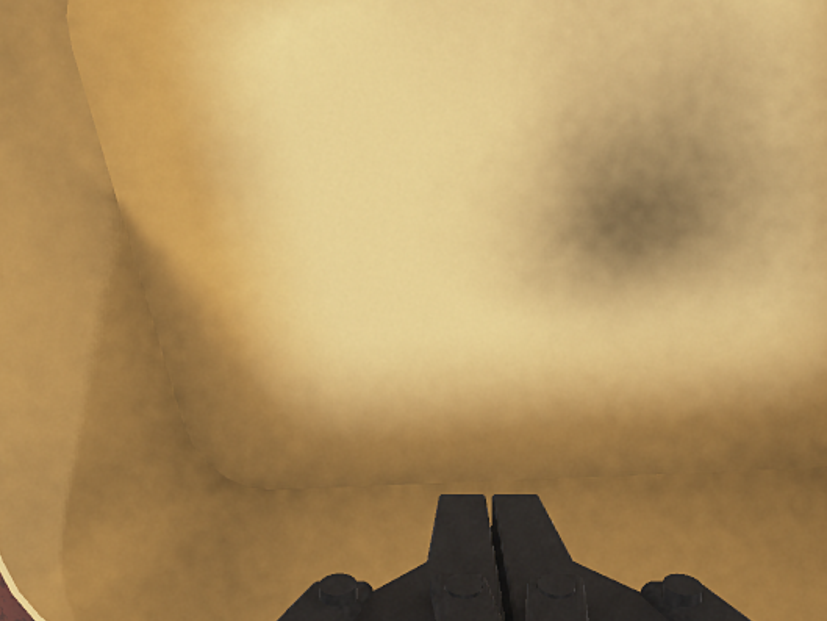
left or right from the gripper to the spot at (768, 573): right
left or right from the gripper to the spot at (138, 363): left
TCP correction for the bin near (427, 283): left: 0.9 centimetres, up: 2.4 centimetres
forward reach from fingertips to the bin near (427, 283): 10.1 centimetres
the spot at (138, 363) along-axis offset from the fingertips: 11.4 centimetres
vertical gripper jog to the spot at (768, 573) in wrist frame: down: 2.8 centimetres
